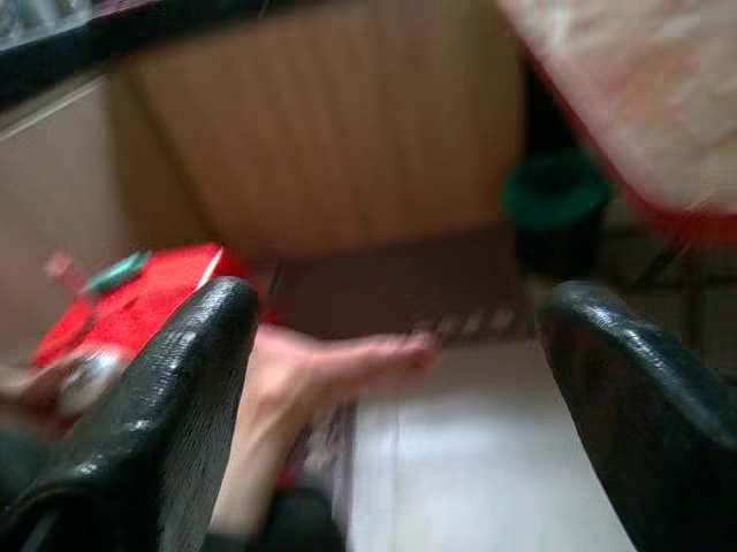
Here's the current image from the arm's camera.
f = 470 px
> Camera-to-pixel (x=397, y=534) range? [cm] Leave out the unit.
82.6
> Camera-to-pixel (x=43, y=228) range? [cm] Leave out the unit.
88.3
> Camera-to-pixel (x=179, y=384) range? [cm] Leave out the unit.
6.4
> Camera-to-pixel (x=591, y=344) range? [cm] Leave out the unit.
8.2
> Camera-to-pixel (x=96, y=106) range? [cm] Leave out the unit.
103.1
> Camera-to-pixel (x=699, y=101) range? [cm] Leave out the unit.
25.3
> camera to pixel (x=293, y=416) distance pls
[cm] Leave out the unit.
29.7
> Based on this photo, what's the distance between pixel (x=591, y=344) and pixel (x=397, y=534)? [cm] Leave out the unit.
86.8
